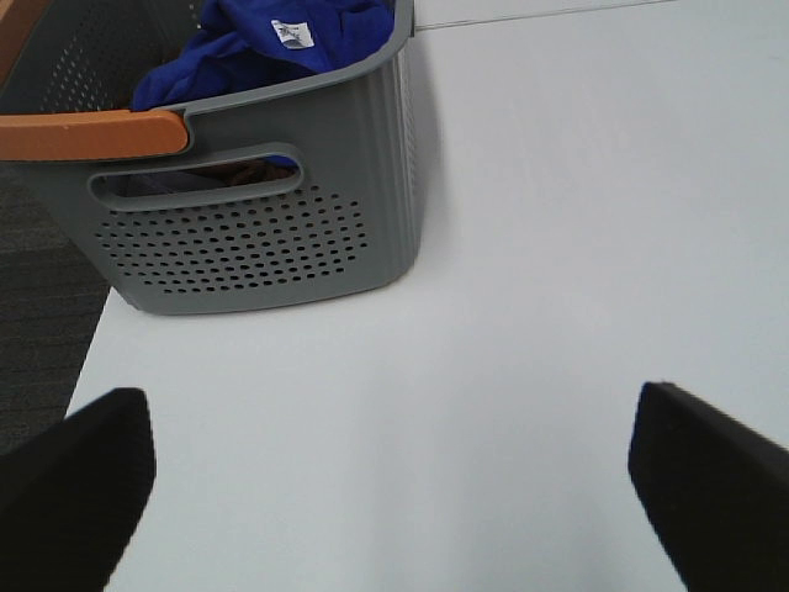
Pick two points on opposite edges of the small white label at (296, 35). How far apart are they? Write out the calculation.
Real size ≈ 3.3 cm
Endpoints: (276, 34), (312, 37)
Size in the image = √((312 - 276)² + (37 - 34)²) = 36 px
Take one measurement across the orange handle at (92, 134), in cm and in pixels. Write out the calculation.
Real size ≈ 2.5 cm
Endpoints: (92, 111), (94, 159)
Size in the image = √((94 - 92)² + (159 - 111)²) = 48 px
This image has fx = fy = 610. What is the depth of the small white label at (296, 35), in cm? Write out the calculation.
Depth = focal length × real size / size in the image = 610 × 3.3 / 36 = 55.9 cm
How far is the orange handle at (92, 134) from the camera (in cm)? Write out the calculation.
Depth = focal length × real size / size in the image = 610 × 2.5 / 48 = 31.8 cm
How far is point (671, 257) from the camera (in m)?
0.446
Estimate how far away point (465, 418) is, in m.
0.384
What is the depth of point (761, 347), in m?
0.392
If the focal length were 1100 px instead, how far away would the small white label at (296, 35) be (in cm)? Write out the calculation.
Depth = focal length × real size / size in the image = 1100 × 3.3 / 36 = 100.8 cm
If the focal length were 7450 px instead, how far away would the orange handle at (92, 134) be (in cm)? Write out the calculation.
Depth = focal length × real size / size in the image = 7450 × 2.5 / 48 = 388.0 cm
